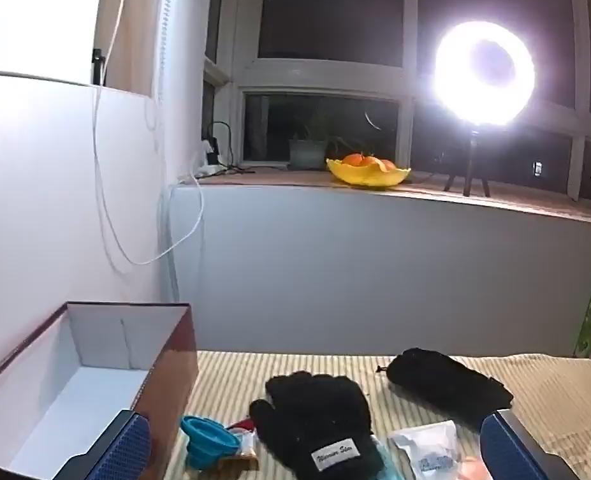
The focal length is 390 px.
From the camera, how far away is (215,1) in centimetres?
131.8

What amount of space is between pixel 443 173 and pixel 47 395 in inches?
60.33

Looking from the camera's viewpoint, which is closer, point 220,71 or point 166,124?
point 166,124

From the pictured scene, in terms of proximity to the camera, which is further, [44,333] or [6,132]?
[44,333]

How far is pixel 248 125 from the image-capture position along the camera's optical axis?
5.065ft

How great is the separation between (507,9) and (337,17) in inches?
31.01

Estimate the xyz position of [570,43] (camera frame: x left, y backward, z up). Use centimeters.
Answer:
(-127.9, -137.6, 101.7)

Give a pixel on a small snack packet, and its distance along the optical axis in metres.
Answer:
(248, 449), 0.338 metres

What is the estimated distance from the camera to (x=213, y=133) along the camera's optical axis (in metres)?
1.487

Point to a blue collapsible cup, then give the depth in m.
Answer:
(206,442), 0.309 m

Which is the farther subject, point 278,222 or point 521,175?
point 521,175

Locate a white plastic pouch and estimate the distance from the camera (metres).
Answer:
[426, 449], 0.330 metres

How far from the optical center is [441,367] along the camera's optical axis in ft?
1.480

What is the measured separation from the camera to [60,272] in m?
0.459

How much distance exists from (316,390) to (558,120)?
5.757 feet

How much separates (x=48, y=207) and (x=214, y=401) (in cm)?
32.5

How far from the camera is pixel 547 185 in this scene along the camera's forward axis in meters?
1.546

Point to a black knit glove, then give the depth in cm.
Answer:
(318, 433), 33.8 cm

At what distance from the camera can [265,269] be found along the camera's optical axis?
88.3 cm

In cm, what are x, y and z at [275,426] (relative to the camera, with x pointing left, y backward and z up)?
(2.2, -35.9, -18.5)

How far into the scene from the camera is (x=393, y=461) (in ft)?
1.044
